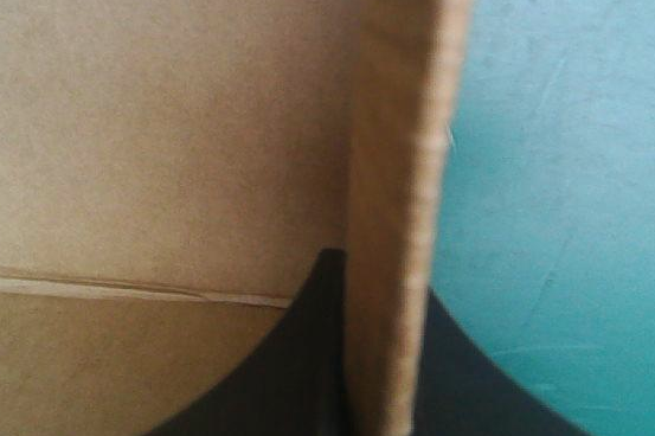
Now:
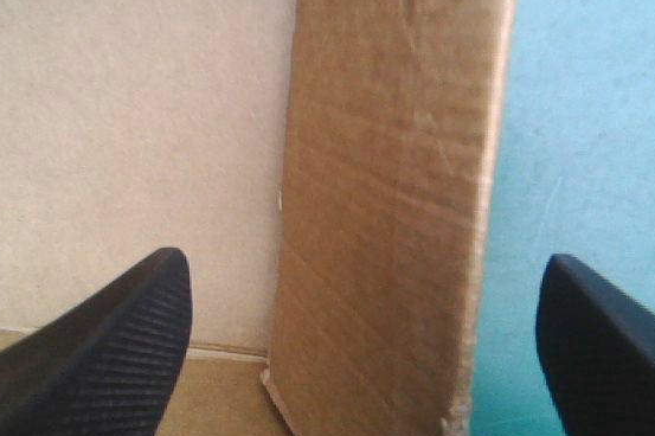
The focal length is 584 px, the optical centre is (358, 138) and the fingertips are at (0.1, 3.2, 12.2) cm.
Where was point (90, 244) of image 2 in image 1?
out of view
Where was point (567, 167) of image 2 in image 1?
[572, 45]
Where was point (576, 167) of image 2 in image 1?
[582, 45]
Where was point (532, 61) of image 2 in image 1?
out of view
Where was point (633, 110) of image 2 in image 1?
out of view
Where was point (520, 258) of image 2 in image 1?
[508, 163]
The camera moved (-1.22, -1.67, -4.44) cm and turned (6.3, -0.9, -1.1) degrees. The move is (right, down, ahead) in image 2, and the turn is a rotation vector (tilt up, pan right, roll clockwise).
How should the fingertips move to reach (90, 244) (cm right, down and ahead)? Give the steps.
In image 1: out of view, so can't triangulate
Estimated depth ≈ 21.9 cm
Right of the camera = (x − centre x) × depth / focal length = (90 − 358) × 21.9 / 584 = -10.0 cm
Down from the camera = (y − centre y) × depth / focal length = (244 − 138) × 21.9 / 584 = 4.0 cm
Offset = (right, down, depth) − fingertips = (-10.0, 4.0, 21.9) − (0.1, 3.2, 12.2) = (-10.1, 0.8, 9.7) cm
Between the fingers? no
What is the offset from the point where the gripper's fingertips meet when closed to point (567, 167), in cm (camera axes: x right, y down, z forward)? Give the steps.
In image 1: (572, 45)
Lens distortion: small
Without the rotation = (572, 45) rotated by (-6.3, 0.9, 1.1) degrees = (581, 114)
Shift in y = 114 − 167 = -53 px
Pixels from centre = 114 − 138 = -24 px
Depth = (focal length × move down − pixels from centre × move ahead) / shift = (584 × (-1.67) − (-24) × (-4.44)) / (-53) = (-975.28 − 106.56) / (-53) = -1081.84 / (-53) = 20.4 cm
Right of the camera = (x − centre x) × depth / focal length = (567 − 358) × 20.4 / 584 = 7.3 cm
Down from the camera = (y − centre y) × depth / focal length = (167 − 138) × 20.4 / 584 = 1.0 cm
Offset = (right, down, depth) − fingertips = (7.3, 1.0, 20.4) − (0.1, 3.2, 12.2) = (7.2, -2.2, 8.2) cm
Between the fingers? no
